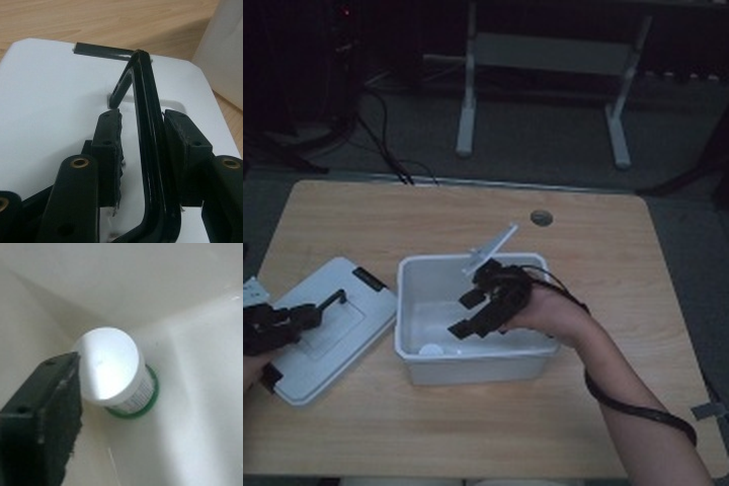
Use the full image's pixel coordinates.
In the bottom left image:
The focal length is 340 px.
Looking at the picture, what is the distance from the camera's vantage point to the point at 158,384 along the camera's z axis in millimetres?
228

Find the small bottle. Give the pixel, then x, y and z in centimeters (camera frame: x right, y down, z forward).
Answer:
[112,367], at (-0.4, 0.1, 17.9)

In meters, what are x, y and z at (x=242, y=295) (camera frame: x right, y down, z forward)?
(0.083, -0.047, 0.229)

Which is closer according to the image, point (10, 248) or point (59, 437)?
point (59, 437)

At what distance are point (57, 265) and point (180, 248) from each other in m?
0.07

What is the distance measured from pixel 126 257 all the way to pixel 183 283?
0.05 meters

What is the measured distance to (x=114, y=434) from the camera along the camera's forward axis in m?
0.22

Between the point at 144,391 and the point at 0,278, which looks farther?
the point at 144,391

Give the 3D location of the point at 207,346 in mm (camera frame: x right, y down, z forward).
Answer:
(59, -12, 231)

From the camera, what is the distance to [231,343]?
0.23 meters

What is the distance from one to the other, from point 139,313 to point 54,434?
15.3 centimetres

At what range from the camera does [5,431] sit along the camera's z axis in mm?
70

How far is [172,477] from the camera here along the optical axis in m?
0.21

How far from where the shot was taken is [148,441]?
21.7 cm

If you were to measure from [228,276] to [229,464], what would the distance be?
0.12 meters

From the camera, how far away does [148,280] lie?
195mm

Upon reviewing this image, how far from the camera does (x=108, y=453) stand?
22.0 cm

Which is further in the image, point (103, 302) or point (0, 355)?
point (103, 302)
